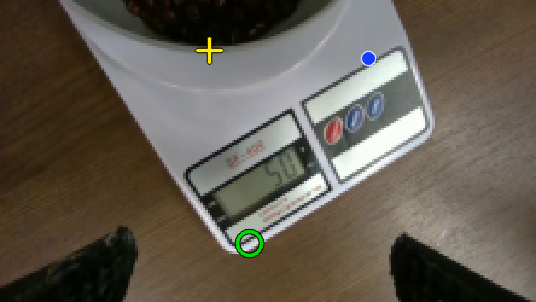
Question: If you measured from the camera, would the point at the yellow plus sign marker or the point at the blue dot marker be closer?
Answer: point at the yellow plus sign marker

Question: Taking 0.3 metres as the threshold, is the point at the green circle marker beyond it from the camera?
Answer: nope

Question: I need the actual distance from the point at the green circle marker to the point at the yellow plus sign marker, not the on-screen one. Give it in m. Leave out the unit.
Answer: 0.108

